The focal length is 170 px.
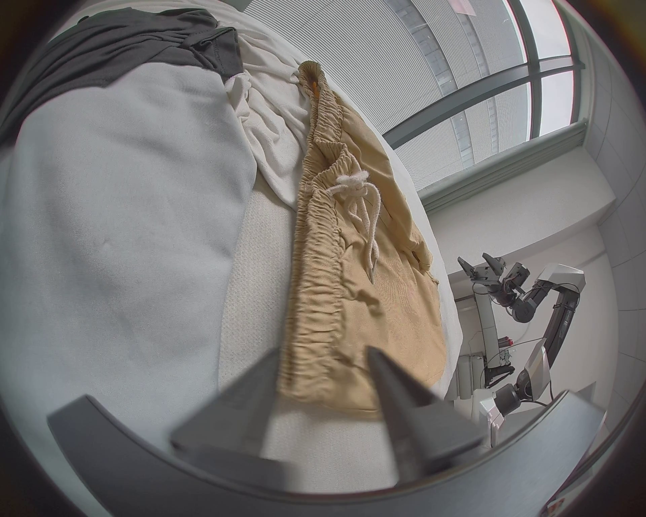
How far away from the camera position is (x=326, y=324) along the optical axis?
9.0 centimetres

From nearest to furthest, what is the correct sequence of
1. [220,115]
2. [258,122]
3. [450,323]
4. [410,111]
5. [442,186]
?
[220,115] → [258,122] → [450,323] → [410,111] → [442,186]

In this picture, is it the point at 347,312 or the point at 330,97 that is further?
the point at 330,97

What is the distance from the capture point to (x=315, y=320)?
8.8 cm

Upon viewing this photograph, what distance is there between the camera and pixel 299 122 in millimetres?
132

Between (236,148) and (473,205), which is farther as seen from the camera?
(473,205)

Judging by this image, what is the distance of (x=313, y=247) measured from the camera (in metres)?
0.11

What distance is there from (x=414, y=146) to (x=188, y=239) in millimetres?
1701

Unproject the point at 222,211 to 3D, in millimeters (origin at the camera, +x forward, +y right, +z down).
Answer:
(82, -53, -25)

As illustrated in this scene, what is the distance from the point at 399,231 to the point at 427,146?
5.056 ft

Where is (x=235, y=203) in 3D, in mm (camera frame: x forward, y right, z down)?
(89, -49, -31)

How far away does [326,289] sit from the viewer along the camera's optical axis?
100mm

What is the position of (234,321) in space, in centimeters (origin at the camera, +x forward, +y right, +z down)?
(7.5, -4.2, 3.0)

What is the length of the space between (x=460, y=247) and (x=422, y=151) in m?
1.12

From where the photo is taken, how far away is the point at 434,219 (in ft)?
6.08

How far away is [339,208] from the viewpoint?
139 millimetres

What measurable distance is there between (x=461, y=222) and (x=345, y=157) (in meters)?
2.19

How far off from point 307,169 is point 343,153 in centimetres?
3.2

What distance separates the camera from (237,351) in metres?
0.07

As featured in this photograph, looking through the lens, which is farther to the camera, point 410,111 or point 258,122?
point 410,111

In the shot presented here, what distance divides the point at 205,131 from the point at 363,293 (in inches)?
5.52

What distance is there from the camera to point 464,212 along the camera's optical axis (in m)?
1.61

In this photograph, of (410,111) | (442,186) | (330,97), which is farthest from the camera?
(442,186)
